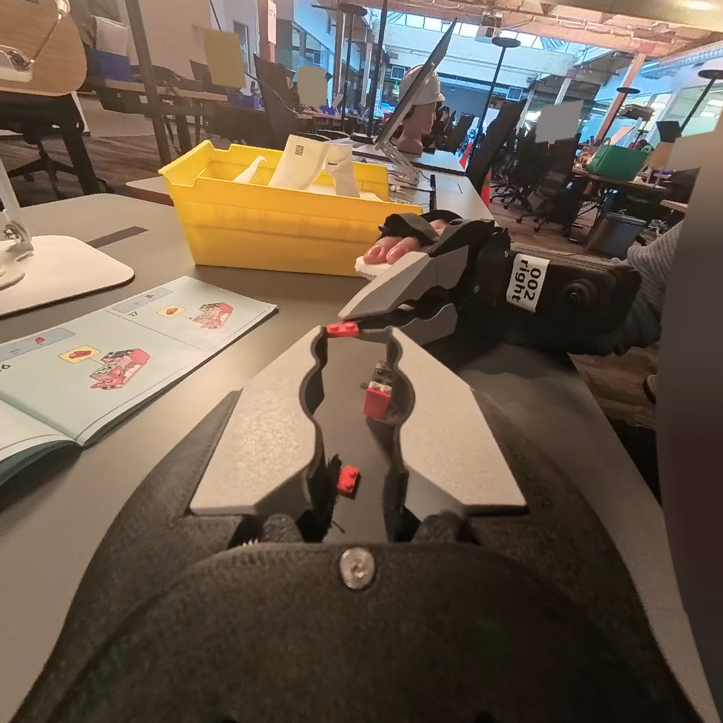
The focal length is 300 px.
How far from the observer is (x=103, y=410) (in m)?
0.194

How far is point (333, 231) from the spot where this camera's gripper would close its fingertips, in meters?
0.259

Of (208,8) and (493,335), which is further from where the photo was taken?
(208,8)

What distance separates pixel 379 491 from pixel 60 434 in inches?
7.34

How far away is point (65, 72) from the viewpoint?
0.283 metres

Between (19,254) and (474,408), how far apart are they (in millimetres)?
471

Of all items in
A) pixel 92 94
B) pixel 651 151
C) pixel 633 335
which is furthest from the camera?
pixel 92 94

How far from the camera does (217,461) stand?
72 mm

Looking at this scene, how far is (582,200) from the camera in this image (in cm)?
391.1

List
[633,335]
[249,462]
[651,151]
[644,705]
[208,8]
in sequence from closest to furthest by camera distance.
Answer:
[644,705] → [249,462] → [633,335] → [651,151] → [208,8]

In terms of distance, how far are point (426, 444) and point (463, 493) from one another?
0.015 m

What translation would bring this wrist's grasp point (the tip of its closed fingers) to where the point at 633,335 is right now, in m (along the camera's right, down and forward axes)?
(0.288, -0.012, 0.169)

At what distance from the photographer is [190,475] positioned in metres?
0.069

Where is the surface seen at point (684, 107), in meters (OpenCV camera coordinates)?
(4.568, -3.603, 4.296)

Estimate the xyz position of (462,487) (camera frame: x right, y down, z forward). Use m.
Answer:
(0.022, 0.028, 0.067)

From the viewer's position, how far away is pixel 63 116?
1.893 meters

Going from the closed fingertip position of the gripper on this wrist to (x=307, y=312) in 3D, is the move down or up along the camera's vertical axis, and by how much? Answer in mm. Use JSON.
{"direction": "up", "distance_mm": 38}

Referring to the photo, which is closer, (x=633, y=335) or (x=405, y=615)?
(x=405, y=615)

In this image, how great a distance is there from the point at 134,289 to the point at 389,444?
30.5 centimetres

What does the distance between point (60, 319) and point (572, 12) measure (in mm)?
8033

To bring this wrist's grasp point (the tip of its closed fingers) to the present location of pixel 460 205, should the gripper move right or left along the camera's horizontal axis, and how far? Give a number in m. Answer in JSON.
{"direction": "right", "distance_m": 0.299}

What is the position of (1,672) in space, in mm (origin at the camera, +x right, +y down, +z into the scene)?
(-129, 112, 109)

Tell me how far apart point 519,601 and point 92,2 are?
22.062ft

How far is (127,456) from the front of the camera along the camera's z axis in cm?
17.8

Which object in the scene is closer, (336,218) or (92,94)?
(336,218)

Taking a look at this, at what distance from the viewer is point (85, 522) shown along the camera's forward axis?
14.9cm

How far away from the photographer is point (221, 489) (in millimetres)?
66
